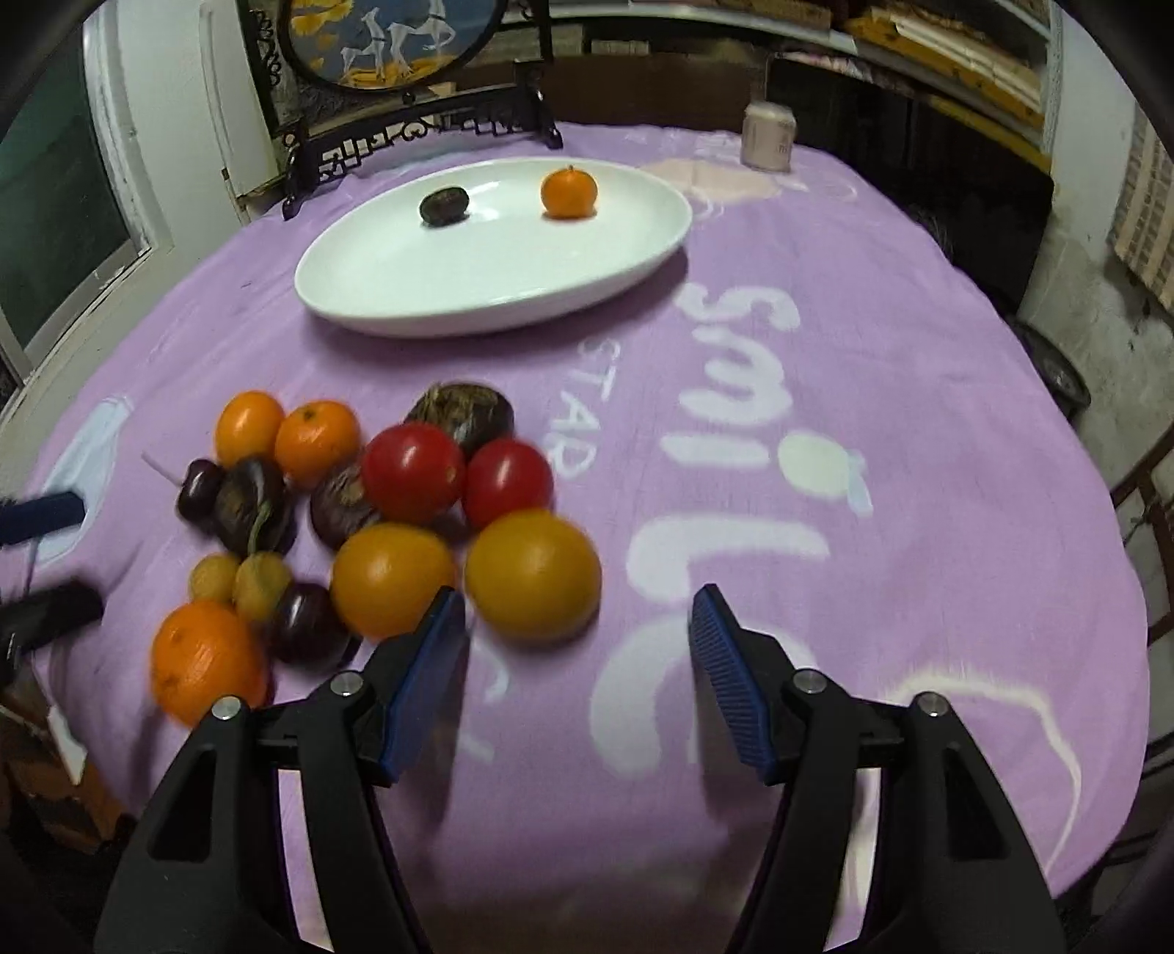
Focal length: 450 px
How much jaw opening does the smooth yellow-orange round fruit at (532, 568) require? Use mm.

Around 34 millimetres, I'd say.

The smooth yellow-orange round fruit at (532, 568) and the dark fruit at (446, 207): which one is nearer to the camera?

It looks like the smooth yellow-orange round fruit is nearer.

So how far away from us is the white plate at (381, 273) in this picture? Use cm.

I'd say 25.6 centimetres.

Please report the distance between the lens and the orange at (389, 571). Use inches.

Roughly 4.3 inches from the viewpoint.

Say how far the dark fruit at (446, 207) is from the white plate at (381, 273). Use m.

Looks like 0.079 metres.

